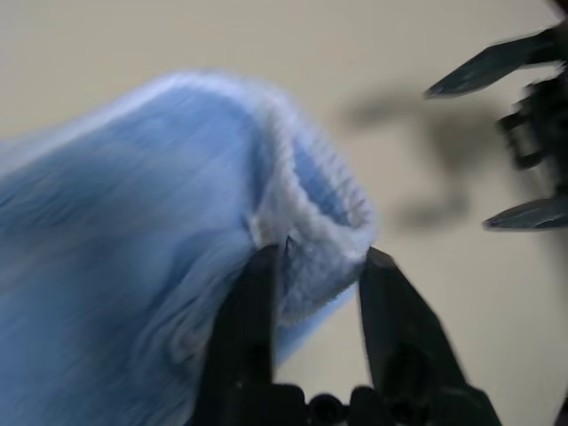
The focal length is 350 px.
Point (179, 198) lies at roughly 162 mm from the camera.
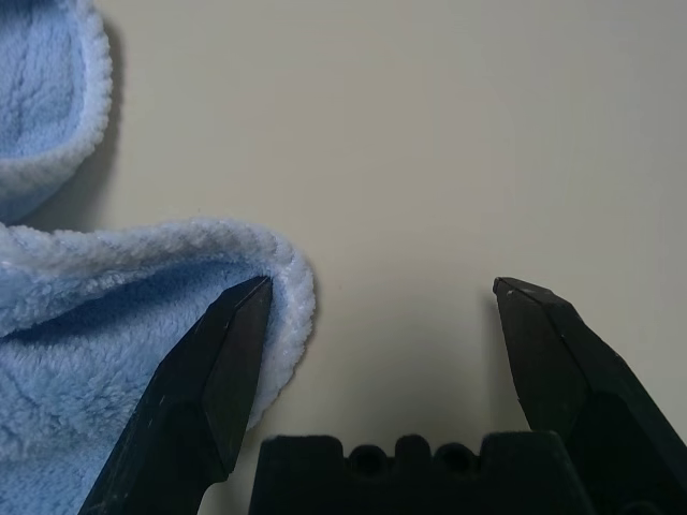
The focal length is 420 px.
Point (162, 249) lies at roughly 105 mm from the camera.
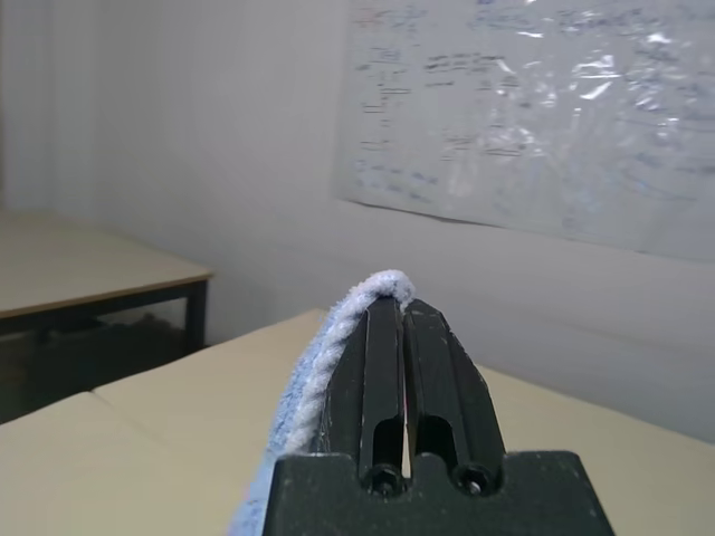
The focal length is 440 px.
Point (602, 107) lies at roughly 761 mm from the camera.
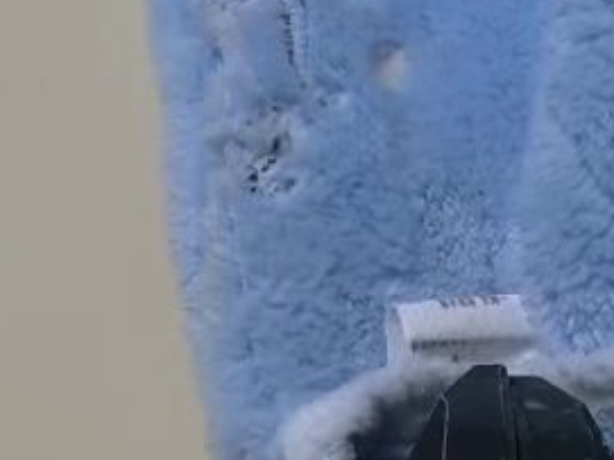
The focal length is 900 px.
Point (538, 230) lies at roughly 141 mm from the camera.
